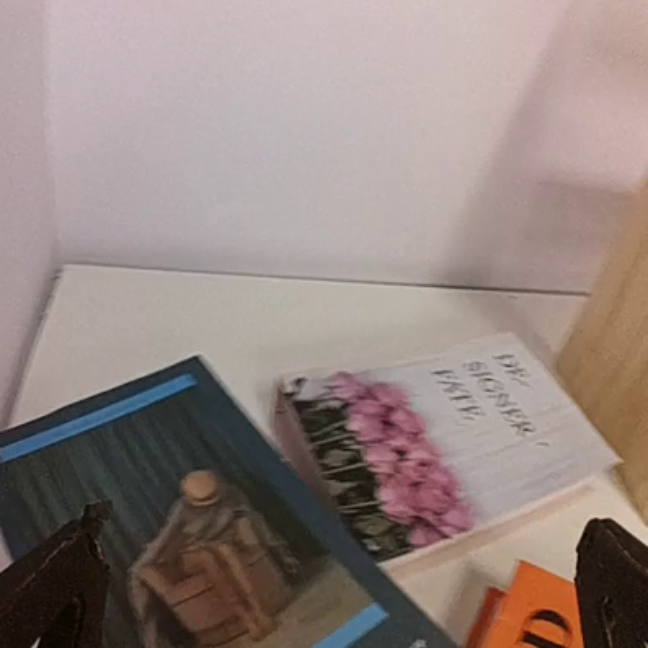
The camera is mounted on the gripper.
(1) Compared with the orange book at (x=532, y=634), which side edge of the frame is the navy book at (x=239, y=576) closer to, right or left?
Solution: left
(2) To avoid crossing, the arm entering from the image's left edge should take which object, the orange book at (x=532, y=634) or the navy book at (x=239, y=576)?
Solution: the navy book
